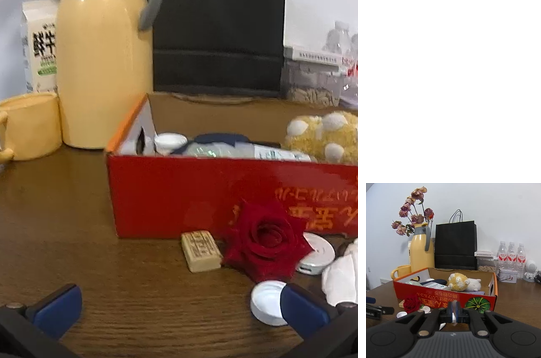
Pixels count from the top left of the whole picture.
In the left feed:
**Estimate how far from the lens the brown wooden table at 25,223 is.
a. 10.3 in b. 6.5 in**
a

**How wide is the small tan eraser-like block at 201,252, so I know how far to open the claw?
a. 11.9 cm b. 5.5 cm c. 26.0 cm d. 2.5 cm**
d

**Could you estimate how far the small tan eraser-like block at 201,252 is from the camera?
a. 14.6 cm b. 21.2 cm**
b

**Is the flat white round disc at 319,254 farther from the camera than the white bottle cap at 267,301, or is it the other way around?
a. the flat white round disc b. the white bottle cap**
a

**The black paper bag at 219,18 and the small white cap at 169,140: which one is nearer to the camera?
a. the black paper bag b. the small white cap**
b

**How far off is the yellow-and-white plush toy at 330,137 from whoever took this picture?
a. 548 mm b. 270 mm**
b

